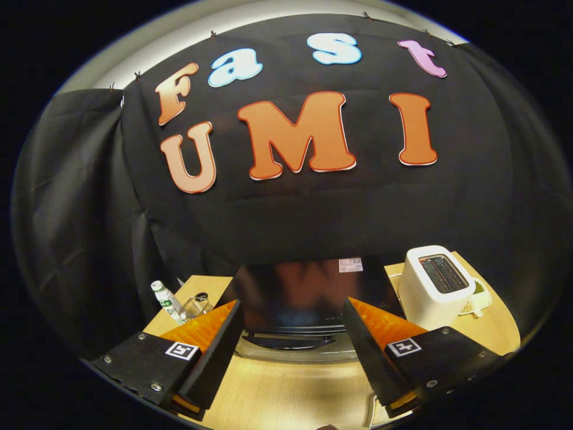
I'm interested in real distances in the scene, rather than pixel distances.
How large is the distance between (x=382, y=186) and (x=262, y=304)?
522 mm

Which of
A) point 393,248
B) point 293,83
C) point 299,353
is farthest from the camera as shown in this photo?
point 393,248

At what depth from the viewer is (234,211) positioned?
711 mm

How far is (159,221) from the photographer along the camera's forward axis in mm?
832

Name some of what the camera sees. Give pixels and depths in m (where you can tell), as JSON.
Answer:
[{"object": "glass jar", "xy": [198, 304]}, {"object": "white slot toaster", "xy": [433, 287], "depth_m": 0.261}, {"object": "small bottle", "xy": [165, 299], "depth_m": 0.376}, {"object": "wooden table", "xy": [285, 388]}, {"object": "small plate", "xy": [478, 295]}, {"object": "black toaster oven", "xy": [302, 292], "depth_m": 0.301}]

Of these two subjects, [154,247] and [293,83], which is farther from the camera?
[154,247]

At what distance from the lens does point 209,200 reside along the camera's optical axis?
2.351 feet

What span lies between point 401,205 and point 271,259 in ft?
1.764

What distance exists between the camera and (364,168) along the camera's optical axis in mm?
558

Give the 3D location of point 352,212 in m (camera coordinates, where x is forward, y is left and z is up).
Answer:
(0.618, -0.217, 0.009)

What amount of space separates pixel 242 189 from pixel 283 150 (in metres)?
0.211

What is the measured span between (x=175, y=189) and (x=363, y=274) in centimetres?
78.4

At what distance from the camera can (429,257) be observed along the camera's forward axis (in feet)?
1.152

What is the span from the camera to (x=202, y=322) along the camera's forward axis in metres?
0.104

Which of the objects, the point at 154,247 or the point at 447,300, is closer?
the point at 447,300

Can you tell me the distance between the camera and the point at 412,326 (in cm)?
8.3

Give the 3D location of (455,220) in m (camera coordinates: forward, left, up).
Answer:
(0.539, -0.645, -0.013)

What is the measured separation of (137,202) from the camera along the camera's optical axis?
795mm
